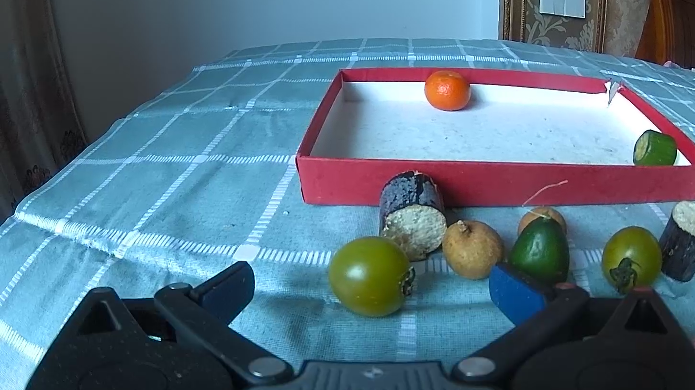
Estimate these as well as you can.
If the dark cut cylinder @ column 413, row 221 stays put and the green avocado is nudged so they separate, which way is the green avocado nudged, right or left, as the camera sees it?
right
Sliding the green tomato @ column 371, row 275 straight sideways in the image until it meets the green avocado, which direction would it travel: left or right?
right
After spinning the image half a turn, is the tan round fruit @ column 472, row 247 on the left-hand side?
yes
